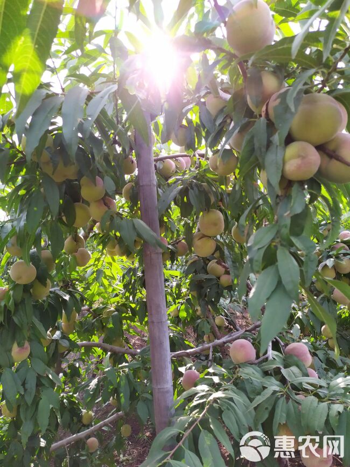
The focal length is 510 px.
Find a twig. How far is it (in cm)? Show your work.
Pixel: (215, 343)
Endpoints: (172, 357), (260, 325)
Size in pixels = sqrt((260 - 172)**2 + (357 - 325)**2) = 94 px
Physical size ~ 29.1 cm
Depth = focal length * physical size / size in pixels = 510 * 29.1 / 94 = 157.9 cm
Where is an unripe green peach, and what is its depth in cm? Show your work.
Pixel: (265, 90)
Endpoints: (251, 109), (276, 75)
Size in pixels = sqrt((276 - 251)**2 + (109 - 75)**2) = 42 px
Physical size ~ 7.1 cm
Depth = focal length * physical size / size in pixels = 510 * 7.1 / 42 = 86.2 cm
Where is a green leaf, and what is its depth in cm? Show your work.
Pixel: (72, 116)
Endpoints: (70, 155), (76, 86)
Size in pixels = sqrt((76 - 70)**2 + (155 - 86)**2) = 69 px
Physical size ~ 12.1 cm
Depth = focal length * physical size / size in pixels = 510 * 12.1 / 69 = 89.4 cm
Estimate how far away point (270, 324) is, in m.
0.679
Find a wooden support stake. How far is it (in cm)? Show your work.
Pixel: (154, 286)
Endpoints: (146, 113), (163, 428)
Size in pixels = sqrt((163 - 146)**2 + (428 - 113)**2) = 315 px
Physical size ~ 82.4 cm
Depth = focal length * physical size / size in pixels = 510 * 82.4 / 315 = 133.4 cm
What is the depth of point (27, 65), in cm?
64.2
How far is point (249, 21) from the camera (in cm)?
85.2
